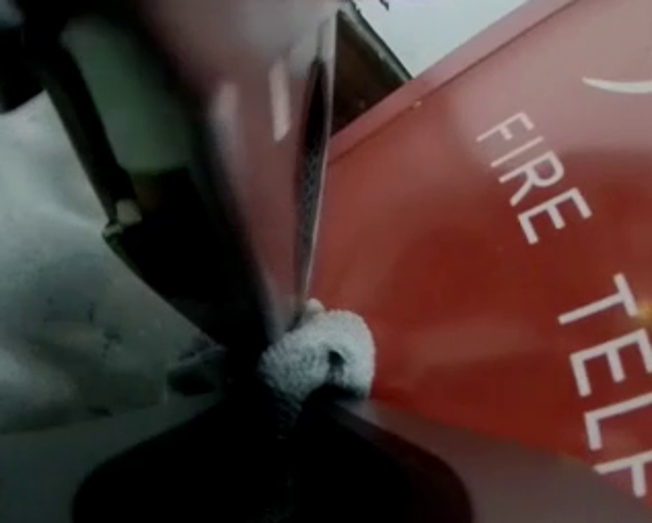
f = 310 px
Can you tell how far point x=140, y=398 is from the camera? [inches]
It's roughly 5.5 inches from the lens.
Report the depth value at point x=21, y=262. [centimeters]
The depth is 11.4 centimeters.
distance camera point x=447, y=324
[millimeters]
87 millimeters from the camera.
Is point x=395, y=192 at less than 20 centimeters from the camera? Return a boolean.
true
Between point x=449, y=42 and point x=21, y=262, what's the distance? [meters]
approx 0.421 meters
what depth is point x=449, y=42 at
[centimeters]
Its depth is about 29.2 centimeters.
